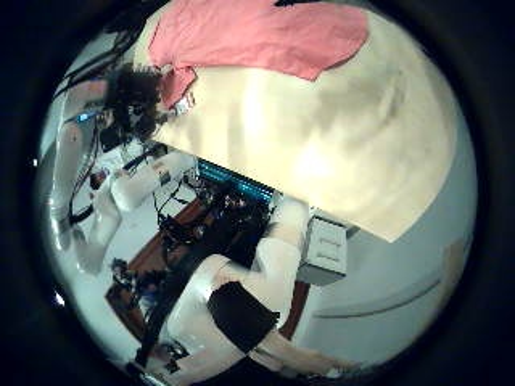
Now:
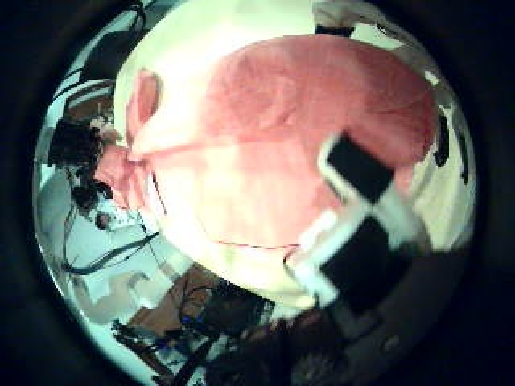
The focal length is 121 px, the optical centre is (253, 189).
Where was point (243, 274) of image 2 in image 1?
[246, 123]
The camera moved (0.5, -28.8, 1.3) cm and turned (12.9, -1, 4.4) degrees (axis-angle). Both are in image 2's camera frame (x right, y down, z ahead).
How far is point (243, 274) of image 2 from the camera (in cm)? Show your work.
Match in image 1: (246, 123)
Lens distortion: too large to triangulate
Depth: about 25.6 cm
